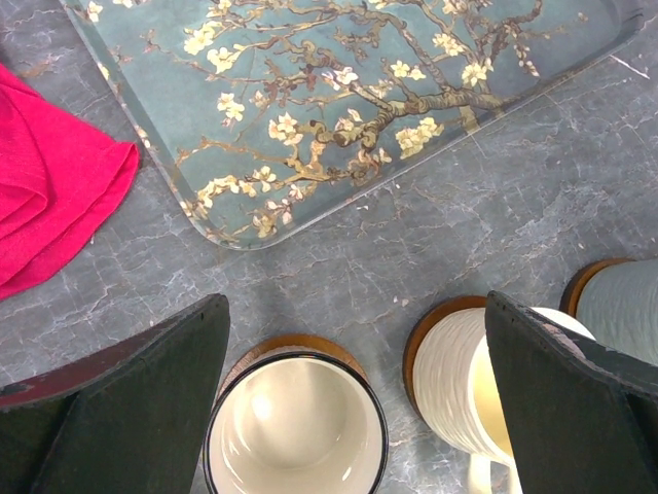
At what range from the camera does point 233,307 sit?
32.3 cm

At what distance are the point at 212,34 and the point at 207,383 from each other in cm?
30.5

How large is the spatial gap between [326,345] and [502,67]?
0.28m

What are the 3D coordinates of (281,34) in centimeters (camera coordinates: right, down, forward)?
(-3.7, -16.8, 35.5)

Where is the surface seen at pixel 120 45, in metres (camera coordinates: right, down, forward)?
(-0.155, -0.150, 0.342)

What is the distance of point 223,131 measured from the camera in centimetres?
33.9

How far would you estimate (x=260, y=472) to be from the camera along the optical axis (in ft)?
0.92

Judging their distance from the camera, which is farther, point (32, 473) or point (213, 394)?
point (213, 394)

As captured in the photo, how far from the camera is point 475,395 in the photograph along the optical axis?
321 millimetres

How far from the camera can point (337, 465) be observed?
0.882 feet

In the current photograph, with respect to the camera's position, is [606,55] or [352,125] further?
[606,55]

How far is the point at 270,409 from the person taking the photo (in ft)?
0.98

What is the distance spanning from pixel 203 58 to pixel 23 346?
0.24 meters

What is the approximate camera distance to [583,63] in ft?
1.25

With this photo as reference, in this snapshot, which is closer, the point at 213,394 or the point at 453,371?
the point at 213,394

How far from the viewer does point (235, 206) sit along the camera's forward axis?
33.1 cm

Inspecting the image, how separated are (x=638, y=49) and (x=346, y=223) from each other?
0.34 meters

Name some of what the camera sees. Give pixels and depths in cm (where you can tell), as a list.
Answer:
- black-rimmed white cup (293,426): 29.9 cm
- cream ribbed cup (458,381): 24.5 cm
- orange-brown coaster (293,345)
